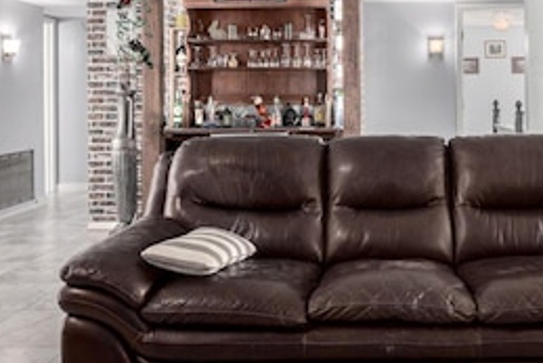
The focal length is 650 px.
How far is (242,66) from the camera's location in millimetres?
6078

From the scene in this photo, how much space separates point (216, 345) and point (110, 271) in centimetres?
47

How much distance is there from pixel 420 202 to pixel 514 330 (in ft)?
2.71

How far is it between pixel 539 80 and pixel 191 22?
3208mm

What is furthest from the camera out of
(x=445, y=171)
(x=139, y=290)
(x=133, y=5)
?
(x=133, y=5)

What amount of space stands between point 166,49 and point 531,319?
13.9 ft

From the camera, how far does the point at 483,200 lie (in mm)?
2938

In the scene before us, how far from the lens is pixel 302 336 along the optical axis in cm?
241

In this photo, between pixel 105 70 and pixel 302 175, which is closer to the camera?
pixel 302 175

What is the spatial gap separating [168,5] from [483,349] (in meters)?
4.36

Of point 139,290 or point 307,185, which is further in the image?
point 307,185

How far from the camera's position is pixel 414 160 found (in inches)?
119

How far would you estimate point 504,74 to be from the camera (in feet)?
27.6

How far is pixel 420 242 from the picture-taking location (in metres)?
2.90

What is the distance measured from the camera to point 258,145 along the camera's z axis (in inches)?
125

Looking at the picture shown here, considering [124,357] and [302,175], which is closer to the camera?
[124,357]

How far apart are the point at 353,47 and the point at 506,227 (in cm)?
279

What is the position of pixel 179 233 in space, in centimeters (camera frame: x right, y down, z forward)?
(-38, 21, 297)

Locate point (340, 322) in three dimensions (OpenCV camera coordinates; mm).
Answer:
(262, 497, 2398)

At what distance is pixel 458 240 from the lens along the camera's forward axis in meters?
2.91

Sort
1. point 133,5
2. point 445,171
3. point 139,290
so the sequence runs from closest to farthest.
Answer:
point 139,290 < point 445,171 < point 133,5

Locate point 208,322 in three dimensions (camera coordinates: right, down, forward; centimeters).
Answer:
(-21, 49, 246)

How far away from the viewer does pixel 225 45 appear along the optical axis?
6.09m
